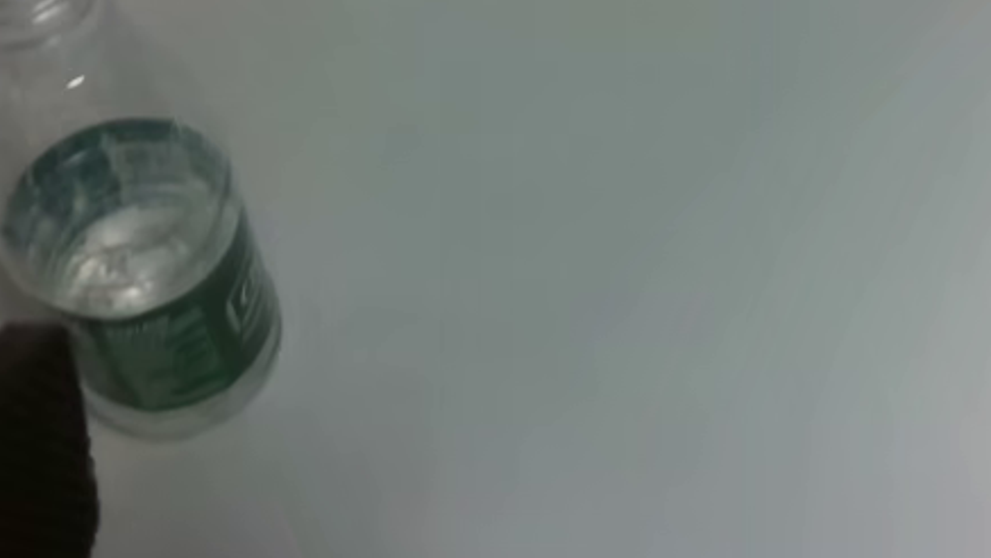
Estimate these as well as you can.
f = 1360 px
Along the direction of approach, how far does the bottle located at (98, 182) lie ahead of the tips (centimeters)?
18.3 centimeters
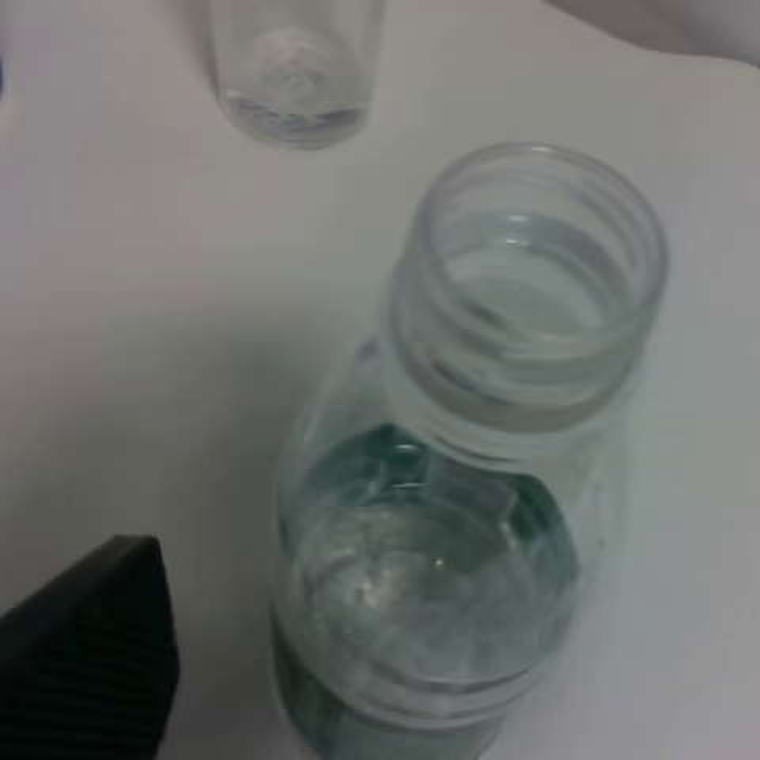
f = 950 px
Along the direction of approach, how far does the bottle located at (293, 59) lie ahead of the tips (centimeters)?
23.3 centimeters
